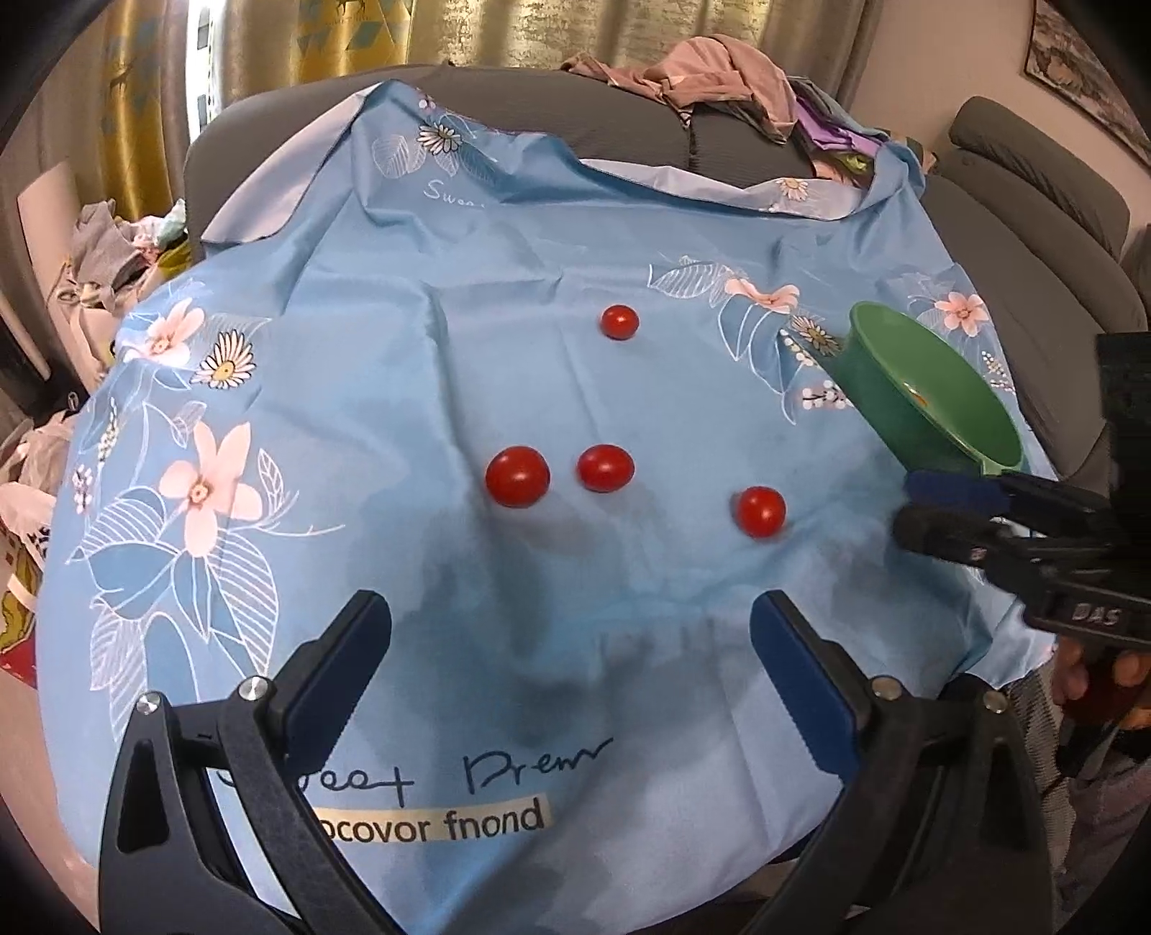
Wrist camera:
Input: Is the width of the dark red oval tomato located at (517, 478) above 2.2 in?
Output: No
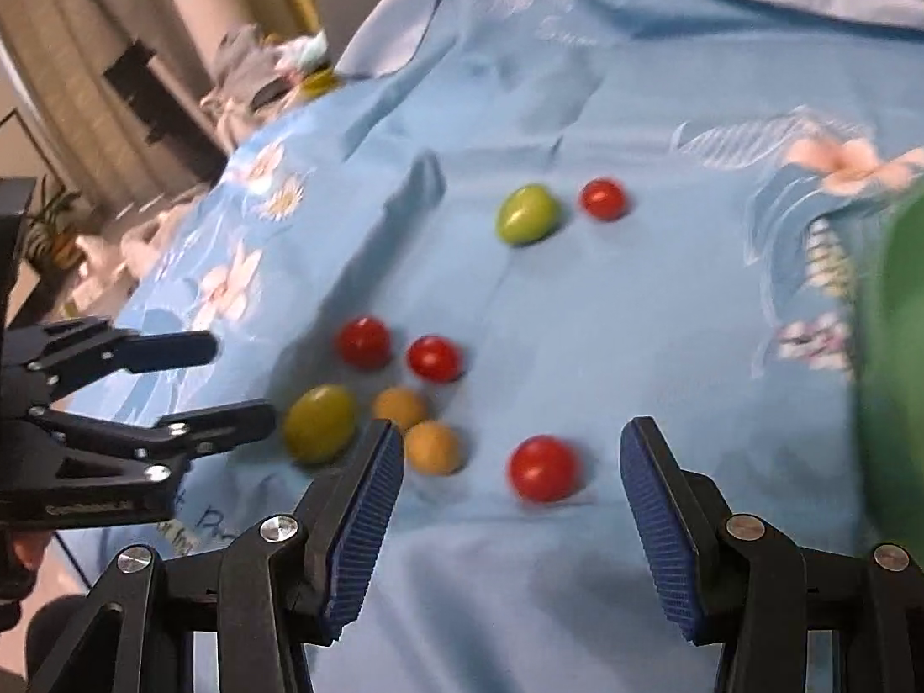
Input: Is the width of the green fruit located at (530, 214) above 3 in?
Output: No
